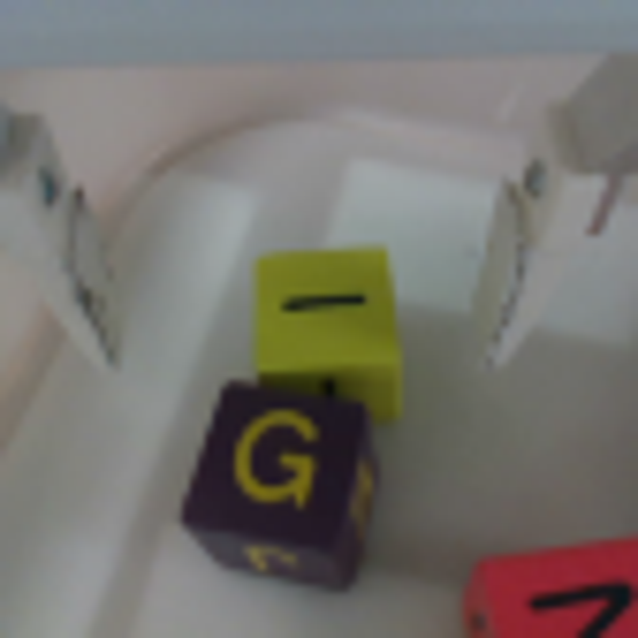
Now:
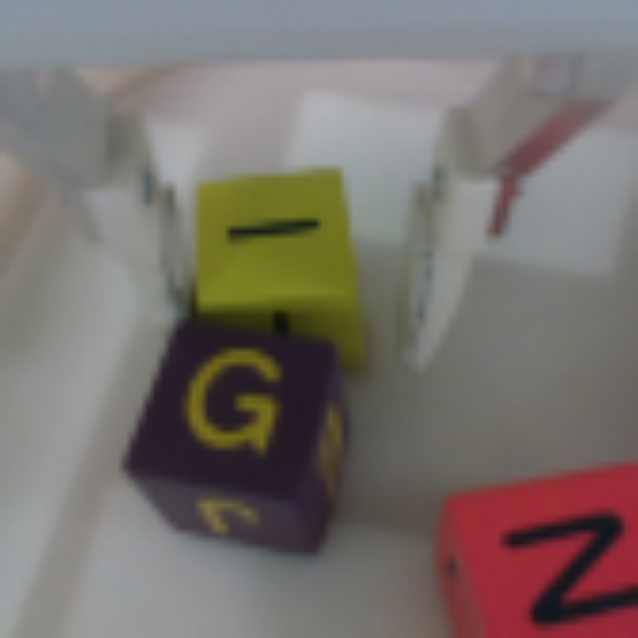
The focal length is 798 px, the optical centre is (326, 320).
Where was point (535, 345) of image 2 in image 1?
[558, 409]
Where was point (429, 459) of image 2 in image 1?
[457, 514]
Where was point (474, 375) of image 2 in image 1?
[501, 436]
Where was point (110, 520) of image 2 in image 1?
[164, 559]
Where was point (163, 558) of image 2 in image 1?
[212, 596]
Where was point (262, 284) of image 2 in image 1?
[312, 354]
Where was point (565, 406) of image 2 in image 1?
[585, 468]
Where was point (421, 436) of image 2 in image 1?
[451, 492]
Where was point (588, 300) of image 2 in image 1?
[608, 367]
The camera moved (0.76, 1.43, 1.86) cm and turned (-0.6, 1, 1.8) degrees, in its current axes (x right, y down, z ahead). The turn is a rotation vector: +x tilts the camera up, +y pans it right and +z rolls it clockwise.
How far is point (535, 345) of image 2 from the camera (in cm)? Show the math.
In image 1: (558, 409)
Lens distortion: small
With the camera's turn undone = (558, 409) rotated by (0.6, -1, -1.8) degrees = (545, 393)
Shift in y = 393 − 345 = 48 px
Pixels from centre = 393 − 320 = 73 px
Depth = (focal length × move down − pixels from centre × move ahead) / shift = (798 × 1.43 − 73 × 1.86) / 48 = (1141.14 − 135.78) / 48 = 1005.36 / 48 = 20.9 cm
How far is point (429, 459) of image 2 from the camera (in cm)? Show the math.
In image 1: (457, 514)
Lens distortion: small
With the camera's turn undone = (457, 514) rotated by (0.6, -1, -1.8) degrees = (448, 501)
Shift in y = 501 − 459 = 42 px
Pixels from centre = 501 − 320 = 181 px
Depth = (focal length × move down − pixels from centre × move ahead) / shift = (798 × 1.43 − 181 × 1.86) / 42 = (1141.14 − 336.66) / 42 = 804.48 / 42 = 19.2 cm
